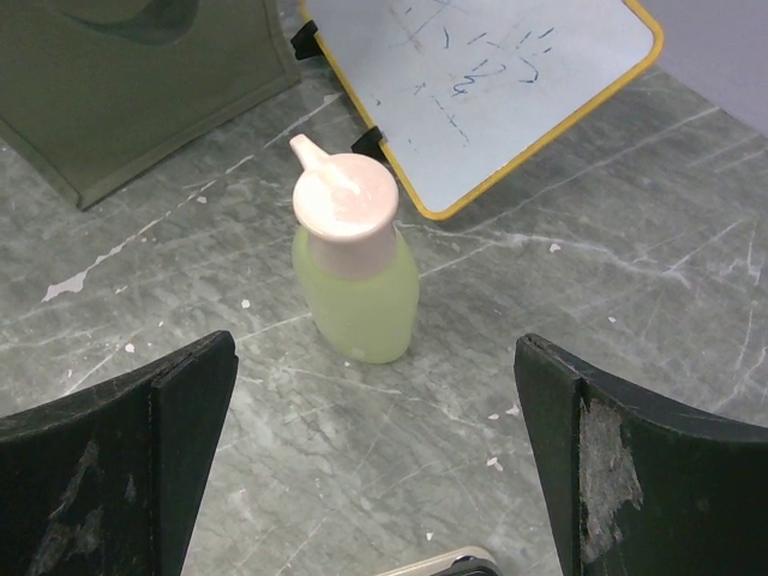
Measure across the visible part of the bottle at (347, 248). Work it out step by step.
True span ≈ 6.4 cm
Edge pixels: (293, 249), (408, 247)
Apparent span = √((408 - 293)² + (249 - 247)²) = 115 px
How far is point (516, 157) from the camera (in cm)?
35.9
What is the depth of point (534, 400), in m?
0.131
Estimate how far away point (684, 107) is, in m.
0.479
